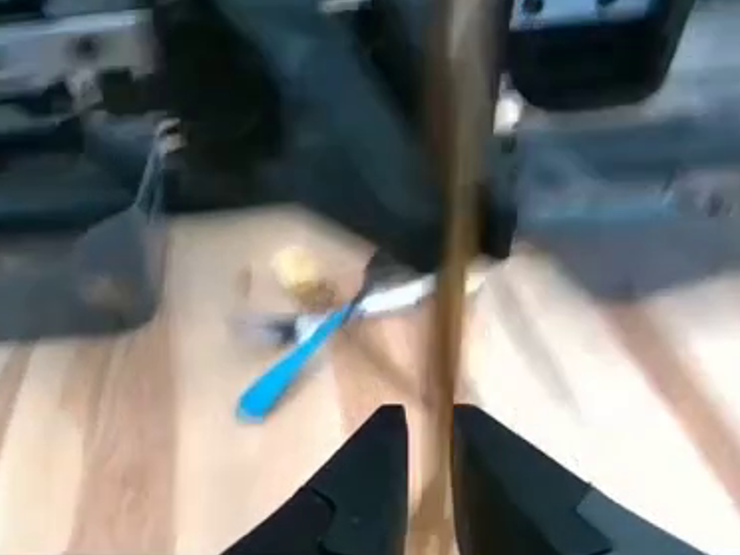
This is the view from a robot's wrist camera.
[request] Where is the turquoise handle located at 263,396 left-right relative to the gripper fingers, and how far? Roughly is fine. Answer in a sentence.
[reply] The off-center distance of the turquoise handle located at 263,396 from the gripper centerline is 3 in left.
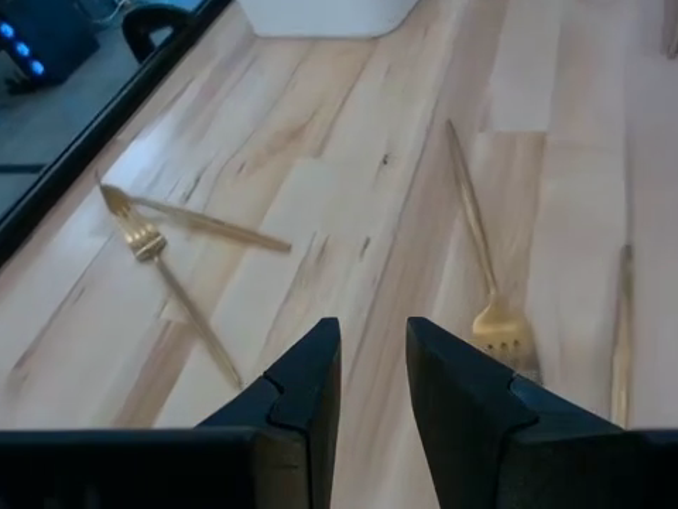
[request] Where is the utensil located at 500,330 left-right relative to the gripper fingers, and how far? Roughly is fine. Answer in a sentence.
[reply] The off-center distance of the utensil located at 500,330 from the gripper centerline is 3 in right.
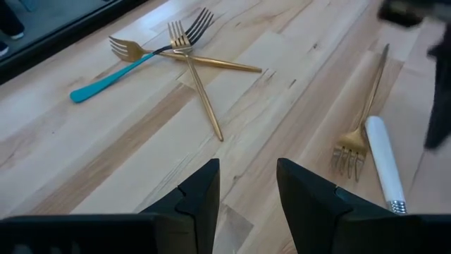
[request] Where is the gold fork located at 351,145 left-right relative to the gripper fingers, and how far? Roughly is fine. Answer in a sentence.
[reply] The off-center distance of the gold fork located at 351,145 from the gripper centerline is 4 in right.
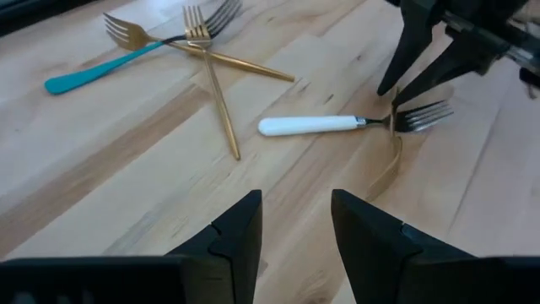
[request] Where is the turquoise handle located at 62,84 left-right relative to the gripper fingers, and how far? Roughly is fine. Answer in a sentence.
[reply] The off-center distance of the turquoise handle located at 62,84 from the gripper centerline is 8 in left.
